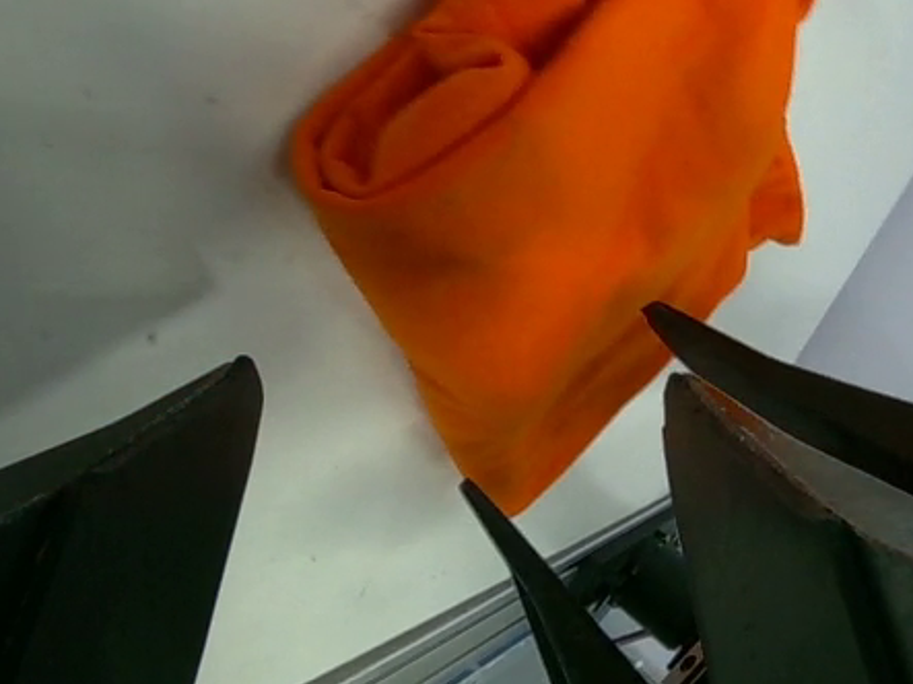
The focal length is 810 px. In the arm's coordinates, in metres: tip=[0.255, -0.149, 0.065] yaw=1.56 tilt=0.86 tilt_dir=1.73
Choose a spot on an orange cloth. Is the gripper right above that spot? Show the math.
Orange cloth: pixel (561, 155)
Where the gripper would land: (273, 253)
Error right in the image ≈ 0.050 m
Error up in the image ≈ 0.019 m
Image right, in the arm's axes = (cos(yaw), sin(yaw)) = (cos(1.56), sin(1.56)) = (0.011, 1.000)
Image up, in the arm's axes = (-sin(yaw), cos(yaw)) = (-1.000, 0.011)
Move = error right × image right + error up × image up = 0.050 × (0.011, 1.000) + 0.019 × (-1.000, 0.011) = (-0.018, 0.050) m
New position = tip + move = (0.255, -0.149) + (-0.018, 0.050) = (0.237, -0.099) m
Length of the move = √((-0.018)² + 0.050²) = 0.053 m
Lined up (within 0.02 m)? 0.053 ≥ 0.02, so no
